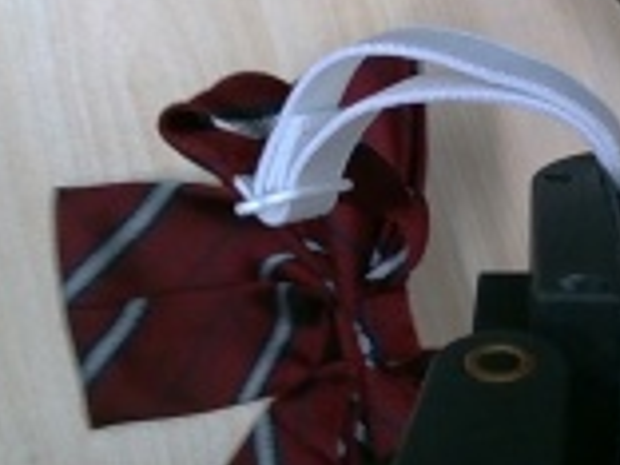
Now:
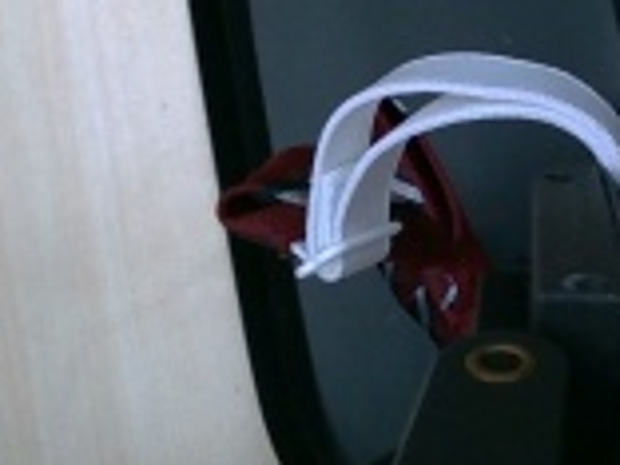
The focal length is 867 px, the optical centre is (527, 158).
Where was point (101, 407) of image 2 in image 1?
out of view
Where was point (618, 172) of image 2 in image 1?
on the gripper
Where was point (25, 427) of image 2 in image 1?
out of view
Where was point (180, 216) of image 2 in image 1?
out of view
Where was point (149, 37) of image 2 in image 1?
out of view
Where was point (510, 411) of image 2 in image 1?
on the gripper
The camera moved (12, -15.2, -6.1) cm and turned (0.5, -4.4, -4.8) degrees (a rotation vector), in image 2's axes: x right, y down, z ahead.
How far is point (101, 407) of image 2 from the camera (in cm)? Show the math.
Match in image 1: out of view, so can't triangulate
Depth by eye ≈ 30.6 cm
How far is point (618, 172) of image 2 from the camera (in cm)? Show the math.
Match in image 1: it moves with the camera, so can't triangulate
Depth by eye ≈ 11.3 cm
